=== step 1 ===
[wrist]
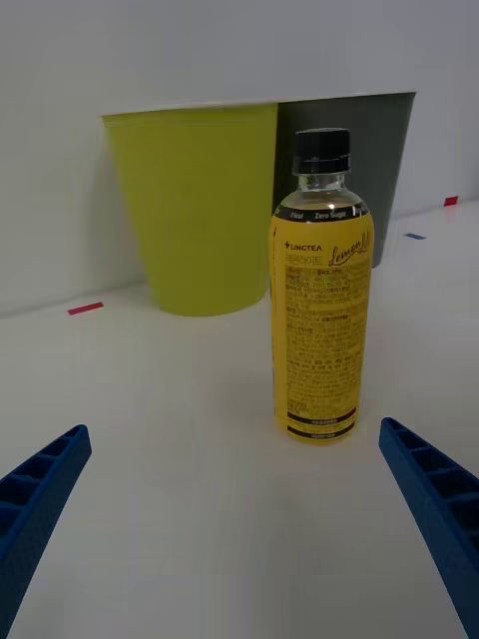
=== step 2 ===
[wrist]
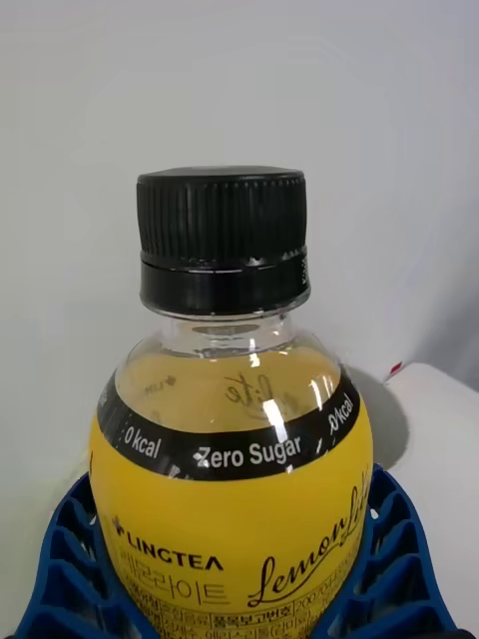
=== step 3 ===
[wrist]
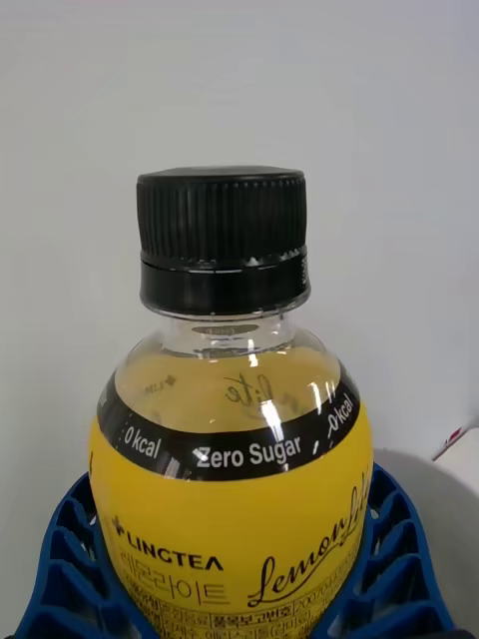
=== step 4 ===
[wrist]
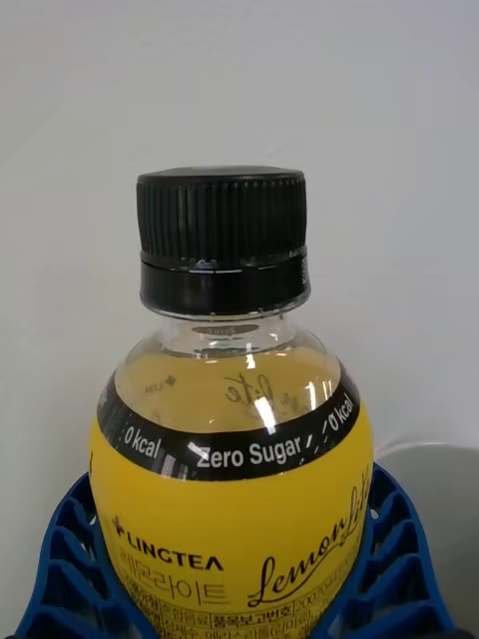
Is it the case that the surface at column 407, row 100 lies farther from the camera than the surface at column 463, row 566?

no

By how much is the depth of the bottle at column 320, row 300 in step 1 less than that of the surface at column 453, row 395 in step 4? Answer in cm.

15.1 cm

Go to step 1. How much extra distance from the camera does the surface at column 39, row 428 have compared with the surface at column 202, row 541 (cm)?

~10.3 cm

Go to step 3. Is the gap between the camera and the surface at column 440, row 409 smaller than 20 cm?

no

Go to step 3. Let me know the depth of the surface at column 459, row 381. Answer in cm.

~57.0 cm

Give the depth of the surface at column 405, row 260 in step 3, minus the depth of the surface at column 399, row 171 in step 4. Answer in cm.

10.8 cm

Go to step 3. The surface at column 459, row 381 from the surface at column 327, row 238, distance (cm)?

~38.2 cm

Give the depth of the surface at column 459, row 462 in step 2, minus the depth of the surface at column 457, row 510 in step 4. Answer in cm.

30.8 cm

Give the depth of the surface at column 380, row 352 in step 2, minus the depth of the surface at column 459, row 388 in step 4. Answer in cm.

35.7 cm

